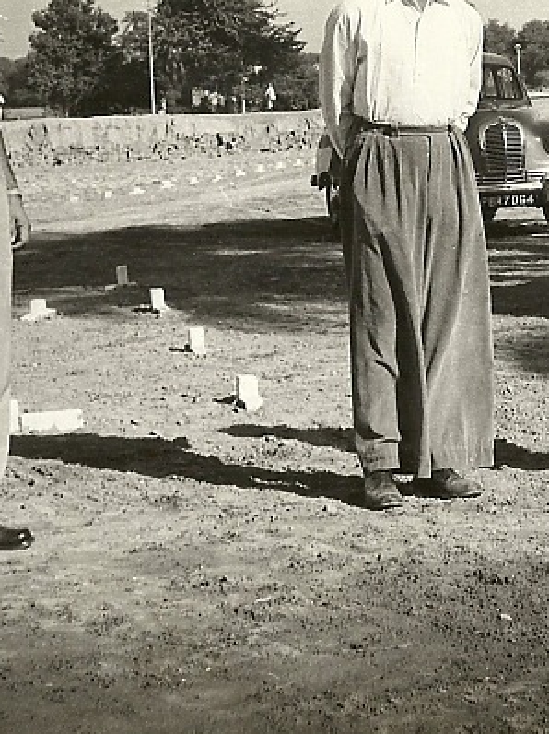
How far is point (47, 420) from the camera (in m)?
6.27
